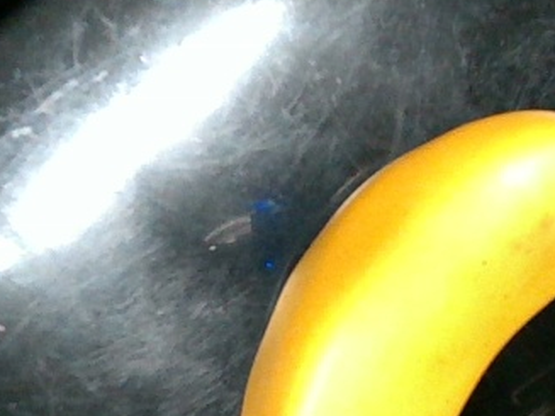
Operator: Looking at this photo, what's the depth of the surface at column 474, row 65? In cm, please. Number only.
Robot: 14.1
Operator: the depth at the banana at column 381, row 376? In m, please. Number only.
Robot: 0.102
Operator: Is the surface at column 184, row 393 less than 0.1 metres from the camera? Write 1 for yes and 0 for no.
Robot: 0
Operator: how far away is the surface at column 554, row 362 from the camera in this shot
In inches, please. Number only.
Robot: 5.7
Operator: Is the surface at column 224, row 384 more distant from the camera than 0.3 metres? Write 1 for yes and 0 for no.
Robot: 0
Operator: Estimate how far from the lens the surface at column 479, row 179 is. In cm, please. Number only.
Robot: 11.0
